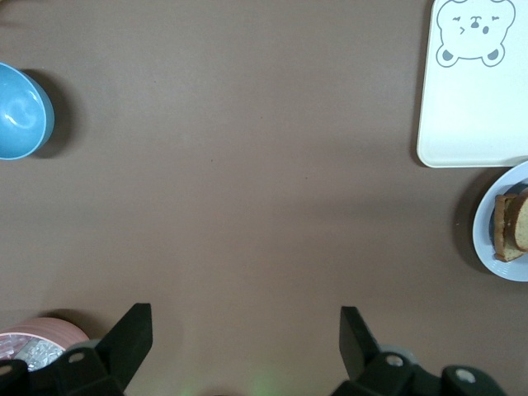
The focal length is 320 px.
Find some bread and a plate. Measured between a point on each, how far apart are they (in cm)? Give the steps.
Bread: pixel (506, 251), depth ≈ 51.7 cm
Plate: pixel (514, 181), depth ≈ 50.4 cm
Difference in the image plane ≈ 11.4 cm
Depth difference = 51.7 - 50.4 = 1.3 cm
Straight-line distance = √(difference in the image plane² + depth difference²) = √(11.4² + 1.3²) = 11.5 cm
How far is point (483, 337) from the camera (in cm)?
61.1
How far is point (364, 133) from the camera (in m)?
0.509
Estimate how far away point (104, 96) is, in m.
0.488
